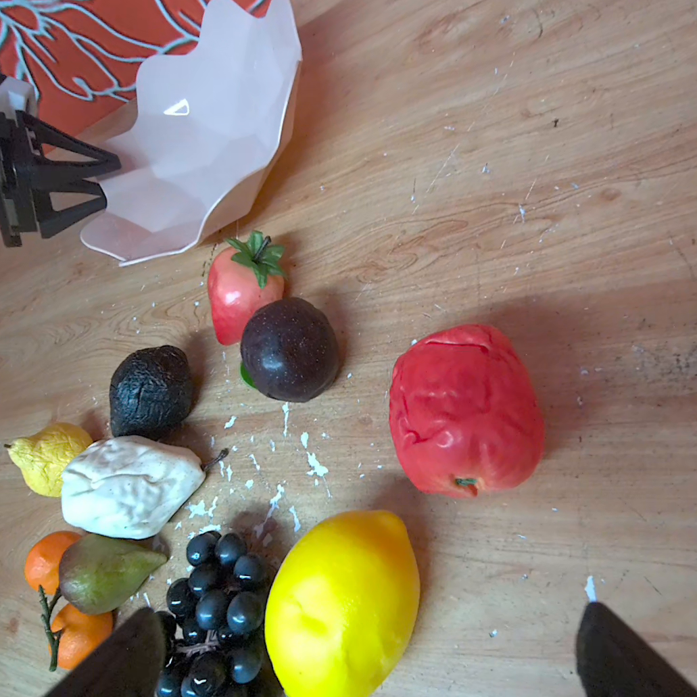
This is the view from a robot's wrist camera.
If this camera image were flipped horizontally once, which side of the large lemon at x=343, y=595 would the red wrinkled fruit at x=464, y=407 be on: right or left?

left

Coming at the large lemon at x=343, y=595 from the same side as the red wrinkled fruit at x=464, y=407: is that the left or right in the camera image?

right

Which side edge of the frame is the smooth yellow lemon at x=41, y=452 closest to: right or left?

left

